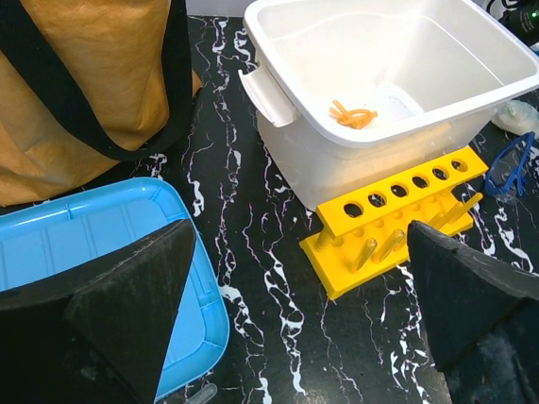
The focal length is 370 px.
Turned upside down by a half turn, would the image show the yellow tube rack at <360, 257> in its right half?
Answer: No.
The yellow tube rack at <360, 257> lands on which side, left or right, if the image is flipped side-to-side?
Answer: Left.
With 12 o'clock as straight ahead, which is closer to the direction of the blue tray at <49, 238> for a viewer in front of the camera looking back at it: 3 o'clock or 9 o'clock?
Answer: 3 o'clock.
